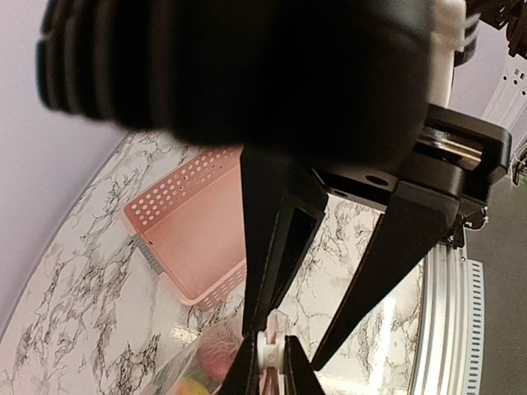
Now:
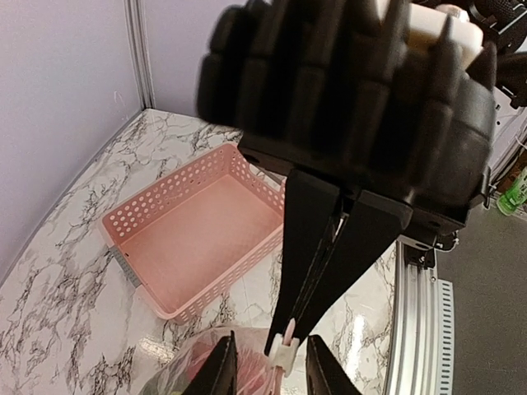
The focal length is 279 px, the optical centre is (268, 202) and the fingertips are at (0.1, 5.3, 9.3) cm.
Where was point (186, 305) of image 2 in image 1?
[209, 291]
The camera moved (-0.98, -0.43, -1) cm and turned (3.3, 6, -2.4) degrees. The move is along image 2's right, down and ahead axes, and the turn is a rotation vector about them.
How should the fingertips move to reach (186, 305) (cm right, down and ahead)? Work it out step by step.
Same point in image 1: (209, 291)
Lens distortion: too large to triangulate
Estimated depth ≈ 32.3 cm
Right of the camera ≈ -10.3 cm
Down from the camera ≈ 12.9 cm
Offset = (right, down, depth) - fingertips = (-10.3, 12.9, 32.3) - (0.1, 5.3, 9.3) = (-10.4, 7.6, 23.0) cm
Between the fingers? no
